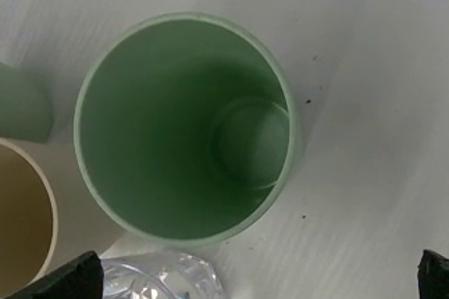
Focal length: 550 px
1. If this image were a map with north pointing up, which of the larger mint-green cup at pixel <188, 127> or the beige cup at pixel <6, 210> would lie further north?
The larger mint-green cup
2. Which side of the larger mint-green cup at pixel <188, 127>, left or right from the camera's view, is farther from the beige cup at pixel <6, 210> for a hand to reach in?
Right
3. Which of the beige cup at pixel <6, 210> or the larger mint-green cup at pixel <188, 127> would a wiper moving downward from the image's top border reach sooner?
The larger mint-green cup
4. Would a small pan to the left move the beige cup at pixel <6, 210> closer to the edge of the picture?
No
